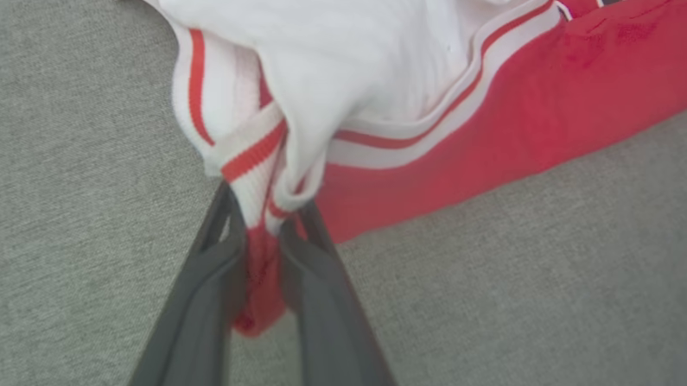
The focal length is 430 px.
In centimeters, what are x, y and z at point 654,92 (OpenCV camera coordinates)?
(13.4, -4.4, 19.3)

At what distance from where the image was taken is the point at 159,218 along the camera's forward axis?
0.513 feet

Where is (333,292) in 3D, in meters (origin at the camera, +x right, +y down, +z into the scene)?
(-0.002, 0.016, 0.072)

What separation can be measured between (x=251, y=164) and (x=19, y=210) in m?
0.125

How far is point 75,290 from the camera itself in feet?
0.482

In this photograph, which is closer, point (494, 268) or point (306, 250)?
point (306, 250)

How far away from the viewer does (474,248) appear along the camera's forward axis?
0.173m

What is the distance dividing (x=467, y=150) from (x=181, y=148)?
0.367 ft

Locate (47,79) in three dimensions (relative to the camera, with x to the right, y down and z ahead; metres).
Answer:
(-0.128, -0.049, 0.164)

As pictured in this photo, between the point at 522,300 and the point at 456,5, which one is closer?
the point at 456,5

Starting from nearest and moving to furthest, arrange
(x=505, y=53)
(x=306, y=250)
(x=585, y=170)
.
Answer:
(x=306, y=250)
(x=505, y=53)
(x=585, y=170)

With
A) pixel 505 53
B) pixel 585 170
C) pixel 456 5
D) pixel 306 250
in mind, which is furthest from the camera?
pixel 585 170

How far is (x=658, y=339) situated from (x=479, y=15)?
143 mm

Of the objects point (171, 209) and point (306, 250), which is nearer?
point (306, 250)

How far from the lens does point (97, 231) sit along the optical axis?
0.152 metres

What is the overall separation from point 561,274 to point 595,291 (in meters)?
0.015

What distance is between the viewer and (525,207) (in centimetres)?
17.9

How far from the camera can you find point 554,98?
0.182 metres

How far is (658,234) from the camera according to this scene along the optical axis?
0.187m

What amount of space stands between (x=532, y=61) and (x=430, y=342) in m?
0.118

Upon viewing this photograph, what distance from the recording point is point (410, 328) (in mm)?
163

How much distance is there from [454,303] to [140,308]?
0.379 ft

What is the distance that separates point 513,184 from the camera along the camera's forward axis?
0.591 ft
